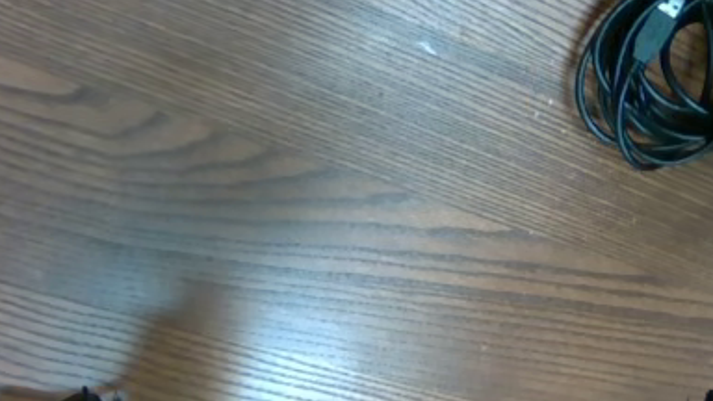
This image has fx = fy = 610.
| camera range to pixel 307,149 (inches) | 13.5 |
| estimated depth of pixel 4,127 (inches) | 12.9 |
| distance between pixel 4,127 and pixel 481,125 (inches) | 10.0 |
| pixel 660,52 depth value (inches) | 13.0 |
